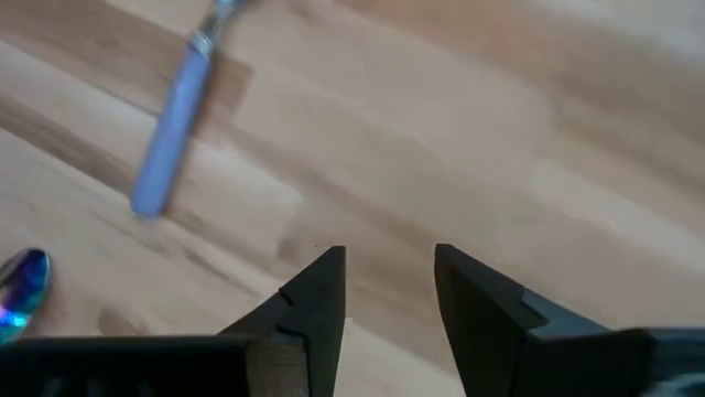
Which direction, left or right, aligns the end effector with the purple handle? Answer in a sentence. Measured against the claw, the purple handle lies left.
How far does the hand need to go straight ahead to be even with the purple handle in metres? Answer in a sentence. The axial distance from the jaws to the purple handle is 0.085 m.
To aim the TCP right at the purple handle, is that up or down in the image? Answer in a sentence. In the camera picture, the vertical way to aim at the purple handle is up.
